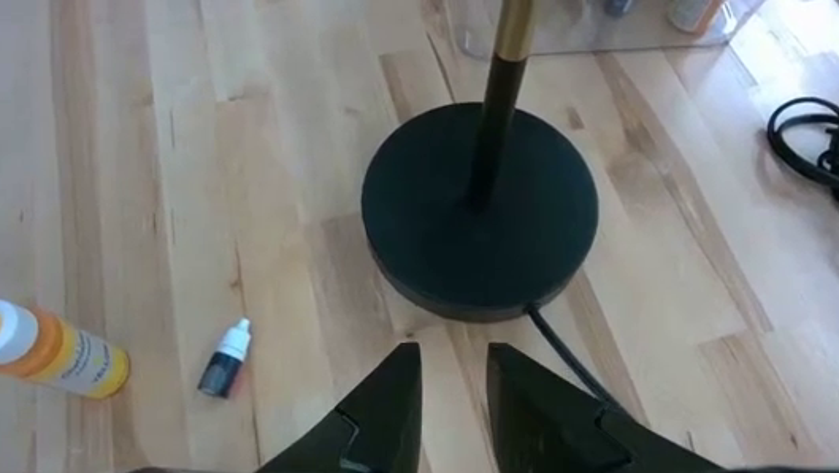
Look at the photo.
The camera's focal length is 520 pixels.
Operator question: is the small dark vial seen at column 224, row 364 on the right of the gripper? No
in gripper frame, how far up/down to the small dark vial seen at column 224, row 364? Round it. In the tool frame, the vertical correction needed to align with the small dark vial seen at column 224, row 364 is 10 centimeters down.
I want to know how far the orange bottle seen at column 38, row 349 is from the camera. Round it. From the lens, the orange bottle seen at column 38, row 349 is about 25 centimeters away.
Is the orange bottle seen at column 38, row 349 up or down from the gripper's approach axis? In gripper coordinates, the vertical direction toward the orange bottle seen at column 38, row 349 is down.
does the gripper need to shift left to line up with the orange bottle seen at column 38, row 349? Yes
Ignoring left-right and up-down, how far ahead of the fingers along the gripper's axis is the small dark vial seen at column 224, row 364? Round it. To be level with the small dark vial seen at column 224, row 364, the gripper must still advance 17 centimeters.
